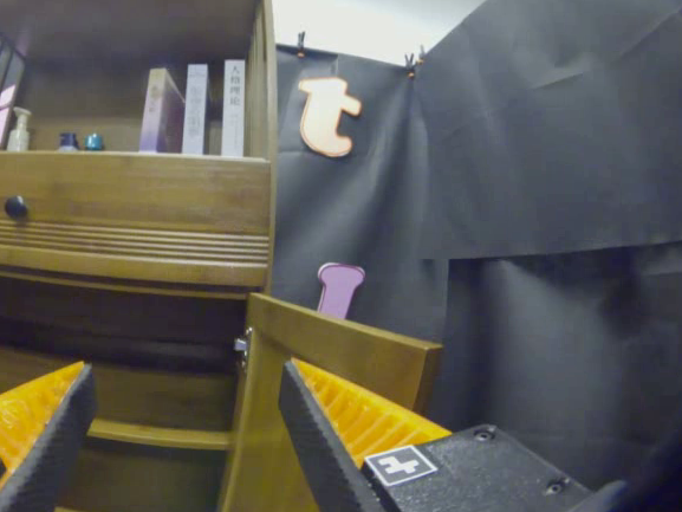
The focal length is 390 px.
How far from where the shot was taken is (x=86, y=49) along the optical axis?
0.237 meters

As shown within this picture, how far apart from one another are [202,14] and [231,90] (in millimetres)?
98

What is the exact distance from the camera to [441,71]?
407mm

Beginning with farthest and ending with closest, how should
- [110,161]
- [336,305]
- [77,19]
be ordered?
1. [336,305]
2. [77,19]
3. [110,161]

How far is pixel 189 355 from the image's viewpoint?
272mm

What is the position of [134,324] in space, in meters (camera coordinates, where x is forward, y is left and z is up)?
(0.258, 0.157, -0.065)

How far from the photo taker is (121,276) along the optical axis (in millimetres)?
136

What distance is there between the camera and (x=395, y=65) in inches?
18.47

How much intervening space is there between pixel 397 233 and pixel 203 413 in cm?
28.6

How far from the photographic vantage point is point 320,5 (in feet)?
1.821

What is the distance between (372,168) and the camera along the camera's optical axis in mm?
410

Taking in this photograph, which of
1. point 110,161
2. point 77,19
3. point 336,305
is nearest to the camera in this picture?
point 110,161

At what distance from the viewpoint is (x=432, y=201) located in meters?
0.412

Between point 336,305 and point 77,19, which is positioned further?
point 336,305

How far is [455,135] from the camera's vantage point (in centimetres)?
37.6

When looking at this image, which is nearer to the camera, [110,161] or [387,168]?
[110,161]

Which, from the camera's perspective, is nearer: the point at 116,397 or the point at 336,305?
the point at 116,397

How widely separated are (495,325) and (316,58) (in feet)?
1.327

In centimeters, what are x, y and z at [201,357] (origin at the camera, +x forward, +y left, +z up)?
(27.5, 10.4, -9.4)

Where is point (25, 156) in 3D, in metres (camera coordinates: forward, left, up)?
(0.121, 0.141, 0.052)

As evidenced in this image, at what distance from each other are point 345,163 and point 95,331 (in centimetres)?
30.9

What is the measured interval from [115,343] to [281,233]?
19.1cm

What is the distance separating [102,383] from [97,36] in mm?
331
